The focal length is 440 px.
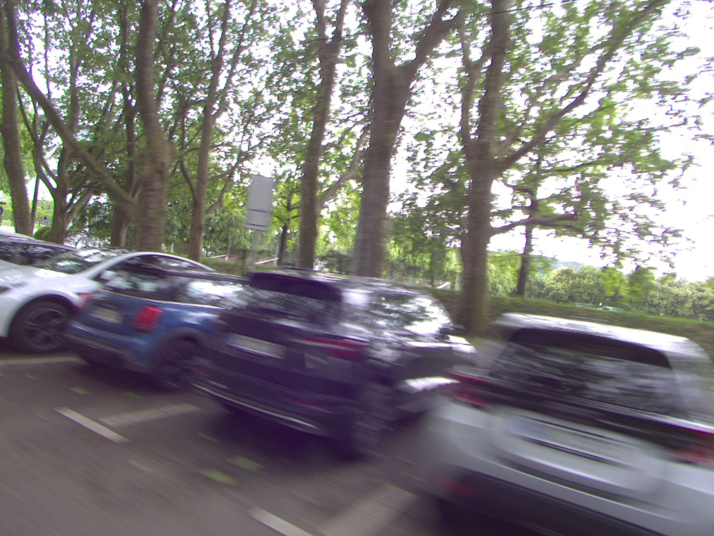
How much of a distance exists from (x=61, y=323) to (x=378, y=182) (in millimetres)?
5465

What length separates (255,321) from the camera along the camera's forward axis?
3664 millimetres

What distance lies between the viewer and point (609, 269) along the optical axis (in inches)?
997

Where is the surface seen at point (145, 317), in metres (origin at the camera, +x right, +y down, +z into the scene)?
(-2.36, 0.53, 4.90)

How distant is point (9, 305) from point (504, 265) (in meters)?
24.3

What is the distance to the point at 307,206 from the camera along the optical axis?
709 inches

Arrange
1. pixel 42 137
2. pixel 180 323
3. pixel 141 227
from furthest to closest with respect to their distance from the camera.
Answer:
1. pixel 42 137
2. pixel 141 227
3. pixel 180 323

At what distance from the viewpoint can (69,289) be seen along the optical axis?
622 centimetres

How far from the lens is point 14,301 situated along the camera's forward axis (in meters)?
5.68

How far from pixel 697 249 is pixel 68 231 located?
122 ft

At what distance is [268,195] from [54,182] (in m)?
26.0

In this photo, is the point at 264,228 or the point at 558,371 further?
the point at 264,228

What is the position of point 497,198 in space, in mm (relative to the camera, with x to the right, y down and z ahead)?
(5396, -2559, 16956)

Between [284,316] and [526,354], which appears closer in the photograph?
[526,354]

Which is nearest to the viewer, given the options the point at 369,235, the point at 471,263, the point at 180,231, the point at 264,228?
the point at 369,235

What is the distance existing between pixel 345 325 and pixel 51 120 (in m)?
13.0

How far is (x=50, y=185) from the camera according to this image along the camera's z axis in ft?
96.0

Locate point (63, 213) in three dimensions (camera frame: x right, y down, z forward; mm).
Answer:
(-19313, -3432, 28960)

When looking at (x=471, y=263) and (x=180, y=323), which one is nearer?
(x=180, y=323)

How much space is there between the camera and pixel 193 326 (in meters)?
5.21

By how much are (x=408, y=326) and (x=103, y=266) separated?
195 inches

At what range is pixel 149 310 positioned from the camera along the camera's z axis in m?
5.00

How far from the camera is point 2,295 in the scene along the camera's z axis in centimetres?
562
